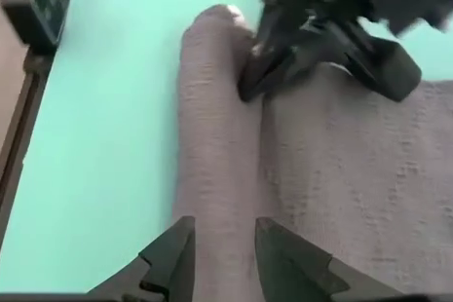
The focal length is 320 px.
With the gripper as reference, the cloth near x=372, y=170 sits to the right.
The cloth near x=372, y=170 lies ahead of the gripper tips, along the gripper axis, by 125mm.
